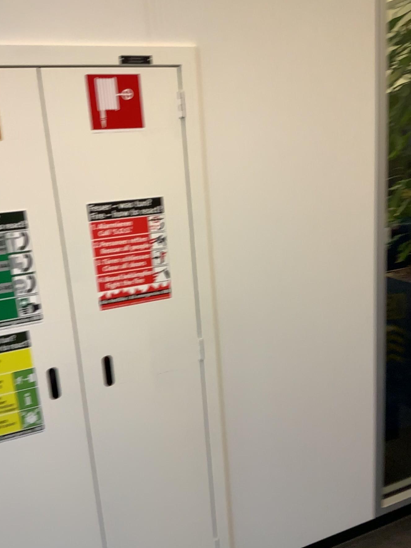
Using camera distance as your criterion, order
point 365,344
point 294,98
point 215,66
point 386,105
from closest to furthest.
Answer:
point 215,66 < point 294,98 < point 365,344 < point 386,105

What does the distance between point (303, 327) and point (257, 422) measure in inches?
13.4

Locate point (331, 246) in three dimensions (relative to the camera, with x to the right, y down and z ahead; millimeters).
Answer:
(399, -86, 1572)

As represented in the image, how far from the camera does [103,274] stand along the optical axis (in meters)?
1.30

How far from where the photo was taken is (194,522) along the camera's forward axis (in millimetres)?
1572

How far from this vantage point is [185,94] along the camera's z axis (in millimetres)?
1288

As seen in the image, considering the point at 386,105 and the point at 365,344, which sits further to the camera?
the point at 386,105

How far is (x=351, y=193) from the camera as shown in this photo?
1561 mm

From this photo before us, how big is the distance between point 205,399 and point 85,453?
374 mm

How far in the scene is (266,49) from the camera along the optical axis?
1361mm

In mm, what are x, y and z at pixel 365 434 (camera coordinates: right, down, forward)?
(574, 574, 1776)

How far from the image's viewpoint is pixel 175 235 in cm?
136

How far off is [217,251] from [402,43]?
1.74 m

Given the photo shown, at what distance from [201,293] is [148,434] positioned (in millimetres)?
440

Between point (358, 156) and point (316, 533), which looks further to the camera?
point (316, 533)

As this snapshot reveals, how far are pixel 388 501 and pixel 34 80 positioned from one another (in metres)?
1.91

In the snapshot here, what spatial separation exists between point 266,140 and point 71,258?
2.10ft

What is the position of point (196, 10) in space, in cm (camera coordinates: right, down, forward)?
(-2, -68, 127)

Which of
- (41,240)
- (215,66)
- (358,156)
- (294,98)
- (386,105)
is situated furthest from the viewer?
(386,105)

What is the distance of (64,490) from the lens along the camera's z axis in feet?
4.53

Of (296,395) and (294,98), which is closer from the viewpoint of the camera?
(294,98)

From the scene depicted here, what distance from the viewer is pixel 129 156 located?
4.16ft

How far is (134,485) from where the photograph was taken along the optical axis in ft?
4.78
